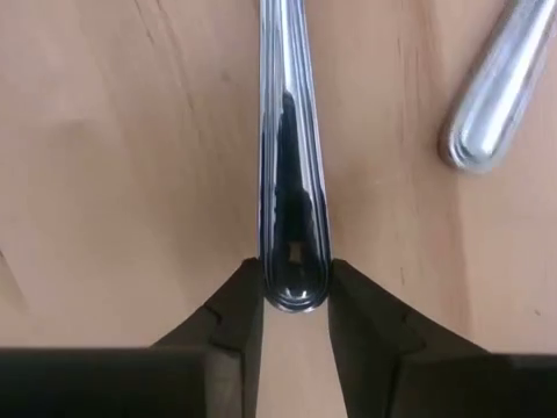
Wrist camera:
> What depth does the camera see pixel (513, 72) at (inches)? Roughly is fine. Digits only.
5
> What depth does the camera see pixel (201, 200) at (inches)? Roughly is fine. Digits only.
5
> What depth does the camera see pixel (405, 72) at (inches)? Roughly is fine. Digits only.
5
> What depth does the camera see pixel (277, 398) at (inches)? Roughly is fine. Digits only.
6
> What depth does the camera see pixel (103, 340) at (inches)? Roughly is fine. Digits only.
5
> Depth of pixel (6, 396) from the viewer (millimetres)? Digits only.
35
